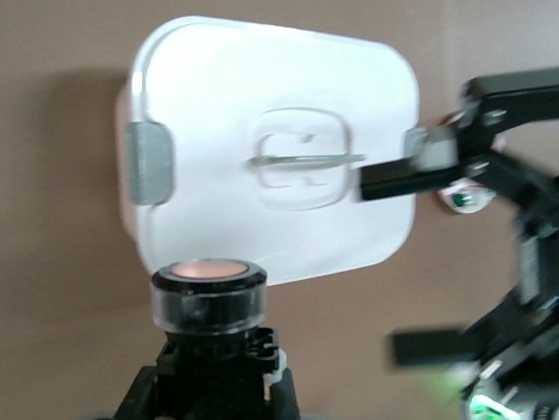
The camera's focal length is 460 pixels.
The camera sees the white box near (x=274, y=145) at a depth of 43.2 centimetres.
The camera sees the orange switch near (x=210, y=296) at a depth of 12.7 centimetres.
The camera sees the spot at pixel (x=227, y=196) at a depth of 40.8 centimetres.
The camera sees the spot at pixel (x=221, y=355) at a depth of 13.0 centimetres.
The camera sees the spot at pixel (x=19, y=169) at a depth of 44.3 centimetres.
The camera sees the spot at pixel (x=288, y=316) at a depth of 65.9 centimetres.
